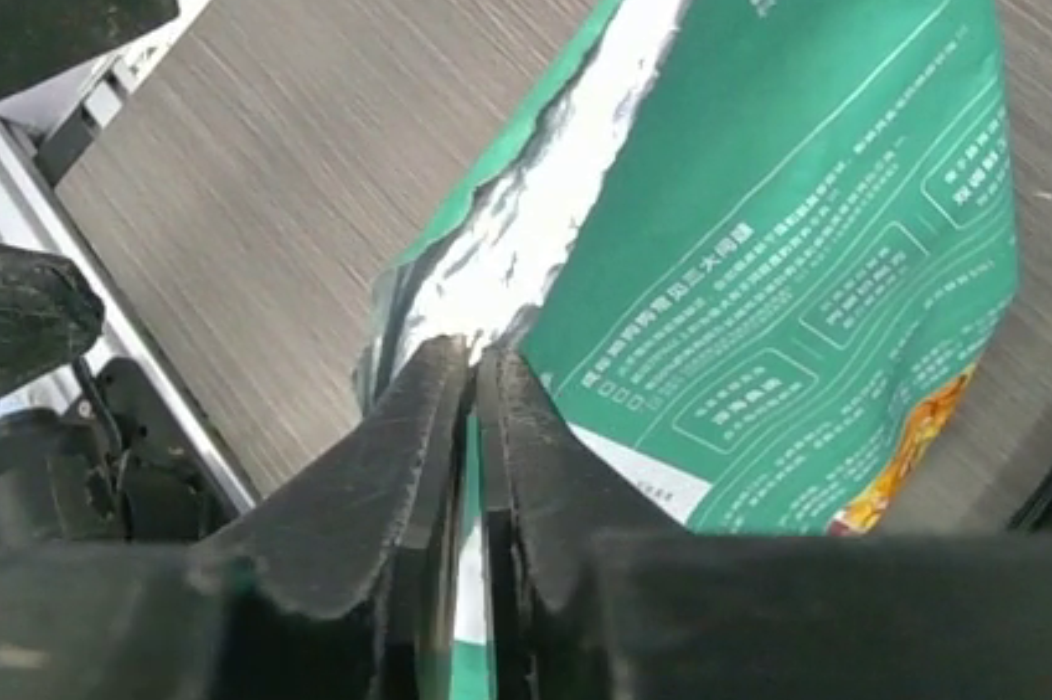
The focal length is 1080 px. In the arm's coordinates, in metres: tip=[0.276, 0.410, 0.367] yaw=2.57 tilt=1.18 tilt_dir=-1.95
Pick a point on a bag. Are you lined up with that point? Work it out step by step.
Bag: pixel (723, 227)
Going straight down, the gripper lands at: (636, 416)
Error right in the image ≈ 0.024 m
Error up in the image ≈ 0.033 m
Image right, in the arm's axes = (cos(yaw), sin(yaw)) = (cos(2.57), sin(2.57)) = (-0.841, 0.541)
Image up, in the arm's axes = (-sin(yaw), cos(yaw)) = (-0.541, -0.841)
Move = error right * image right + error up * image up = 0.024 * (-0.841, 0.541) + 0.033 * (-0.541, -0.841) = (-0.038, -0.015) m
New position = tip + move = (0.276, 0.410) + (-0.038, -0.015) = (0.238, 0.395) m
Distance to move = sqrt((-0.038)^2 + (-0.015)^2) = 0.041 m
Lined up (within 0.02 m)? 0.041 >= 0.02, so no
